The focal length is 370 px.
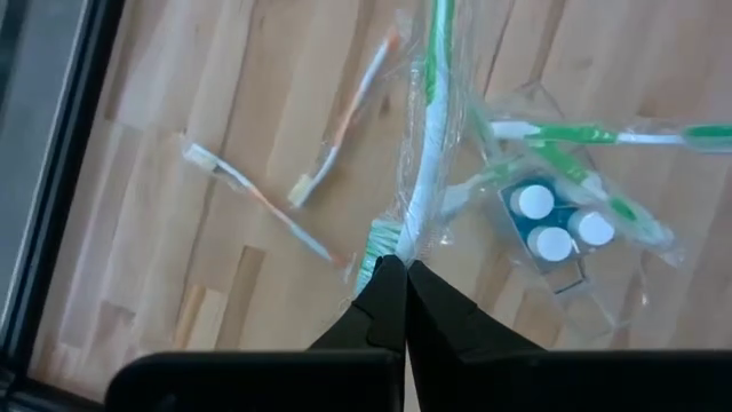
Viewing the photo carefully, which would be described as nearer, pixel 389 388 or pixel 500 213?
pixel 389 388

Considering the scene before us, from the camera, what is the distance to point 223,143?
13.99 inches

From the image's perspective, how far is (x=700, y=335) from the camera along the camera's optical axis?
0.325m

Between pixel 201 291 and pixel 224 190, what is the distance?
102mm

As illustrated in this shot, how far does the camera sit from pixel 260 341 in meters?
0.359

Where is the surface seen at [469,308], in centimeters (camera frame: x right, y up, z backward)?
(2.0, -2.0, -7.4)

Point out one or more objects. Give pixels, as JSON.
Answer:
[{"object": "wrapped green toothbrush", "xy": [426, 150]}]

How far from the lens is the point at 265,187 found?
1.159 ft

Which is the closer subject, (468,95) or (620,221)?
(620,221)

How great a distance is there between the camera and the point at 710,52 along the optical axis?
0.318 metres

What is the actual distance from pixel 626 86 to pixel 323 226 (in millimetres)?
300

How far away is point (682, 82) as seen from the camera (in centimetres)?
32.1

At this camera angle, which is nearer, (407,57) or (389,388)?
(389,388)

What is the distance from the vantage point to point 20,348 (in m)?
0.371

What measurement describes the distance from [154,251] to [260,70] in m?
0.205

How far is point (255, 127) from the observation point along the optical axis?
35.3 centimetres

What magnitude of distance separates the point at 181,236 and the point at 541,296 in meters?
0.347

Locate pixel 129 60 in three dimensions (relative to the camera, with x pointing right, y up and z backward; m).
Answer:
(-0.235, 0.147, -0.360)
